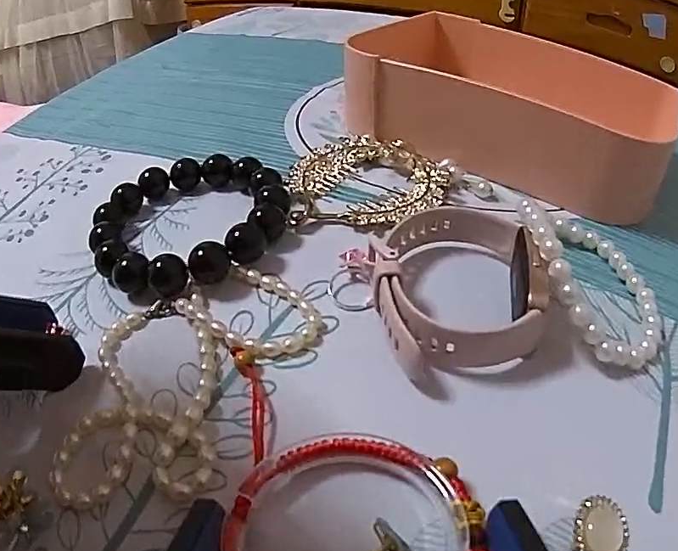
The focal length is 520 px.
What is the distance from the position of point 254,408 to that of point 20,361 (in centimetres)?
7.2

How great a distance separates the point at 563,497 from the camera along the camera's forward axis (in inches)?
4.71

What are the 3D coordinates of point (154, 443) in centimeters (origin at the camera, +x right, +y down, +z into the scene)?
(-5.3, 4.6, 13.6)

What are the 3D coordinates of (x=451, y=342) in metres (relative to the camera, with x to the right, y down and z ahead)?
(0.032, 0.019, 0.144)

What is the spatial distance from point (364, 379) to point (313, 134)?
16.7 cm

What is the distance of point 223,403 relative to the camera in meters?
0.146

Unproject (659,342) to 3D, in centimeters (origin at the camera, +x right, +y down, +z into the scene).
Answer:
(11.6, 2.0, 16.1)

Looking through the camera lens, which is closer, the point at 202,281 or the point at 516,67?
the point at 202,281

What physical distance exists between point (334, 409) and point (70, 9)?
152.6 centimetres

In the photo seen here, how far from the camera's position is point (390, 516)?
0.117 m

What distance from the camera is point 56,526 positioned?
0.115 meters

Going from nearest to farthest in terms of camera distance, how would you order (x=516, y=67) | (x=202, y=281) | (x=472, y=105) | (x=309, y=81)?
(x=202, y=281), (x=472, y=105), (x=516, y=67), (x=309, y=81)

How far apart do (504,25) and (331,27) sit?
2.010ft

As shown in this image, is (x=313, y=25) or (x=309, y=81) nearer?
(x=309, y=81)

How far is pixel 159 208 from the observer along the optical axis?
0.748 feet

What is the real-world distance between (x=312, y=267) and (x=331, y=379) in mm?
52

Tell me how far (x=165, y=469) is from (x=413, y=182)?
162mm

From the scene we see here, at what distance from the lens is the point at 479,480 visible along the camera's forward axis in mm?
125

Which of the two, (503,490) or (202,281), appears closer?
(503,490)

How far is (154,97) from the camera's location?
34.3 centimetres

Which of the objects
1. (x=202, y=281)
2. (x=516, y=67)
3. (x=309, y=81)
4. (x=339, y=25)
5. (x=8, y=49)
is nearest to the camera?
(x=202, y=281)

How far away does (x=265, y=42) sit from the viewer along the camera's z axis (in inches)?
17.18

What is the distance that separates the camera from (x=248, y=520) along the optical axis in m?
0.116
